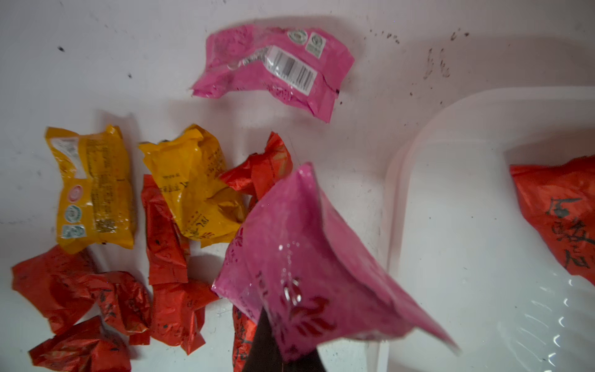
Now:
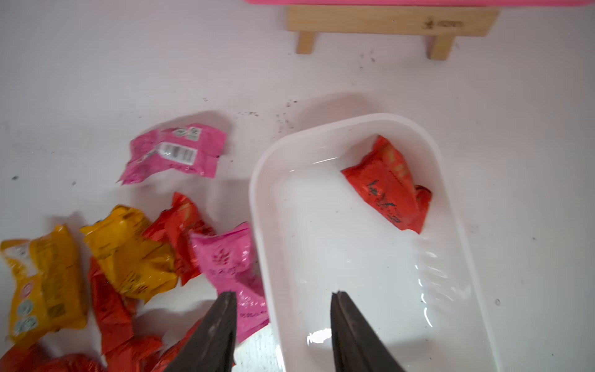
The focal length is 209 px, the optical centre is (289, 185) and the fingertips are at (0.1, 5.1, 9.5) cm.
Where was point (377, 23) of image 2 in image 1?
out of view
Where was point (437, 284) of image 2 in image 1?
[583, 352]
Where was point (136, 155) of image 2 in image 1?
[221, 58]
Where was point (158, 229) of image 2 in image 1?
[242, 175]
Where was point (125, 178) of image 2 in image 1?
[200, 87]
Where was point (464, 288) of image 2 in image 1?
out of view
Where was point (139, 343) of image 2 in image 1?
[193, 289]
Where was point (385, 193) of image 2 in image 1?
[582, 221]
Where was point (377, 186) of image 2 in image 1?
[574, 206]
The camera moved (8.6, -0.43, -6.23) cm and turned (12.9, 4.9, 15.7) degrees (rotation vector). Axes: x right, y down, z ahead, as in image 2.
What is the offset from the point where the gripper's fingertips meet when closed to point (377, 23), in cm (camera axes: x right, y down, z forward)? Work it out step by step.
Match in image 1: out of view, so can't triangulate
Depth ≈ 20.7 cm
Right of the camera ≈ 8.8 cm
Down from the camera ≈ -15.0 cm
From the fingertips = (right, down, depth) - fingertips = (8.8, -15.0, 20.7) - (0.1, 5.1, 9.5) = (8.7, -20.1, 11.2) cm
Would the fingertips close on that exact spot? no
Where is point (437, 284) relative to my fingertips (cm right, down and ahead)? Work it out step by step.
Match in image 1: (583, 352)
Lens distortion: small, but non-square pixels can throw off triangulation
Depth ≈ 21.7 cm
Right of the camera ≈ 15.5 cm
Down from the camera ≈ 9.6 cm
From the fingertips = (right, down, depth) - fingertips = (15.5, 9.6, 21.7) - (0.1, 5.1, 9.5) = (15.4, 4.5, 12.2) cm
Would the fingertips close on that exact spot? no
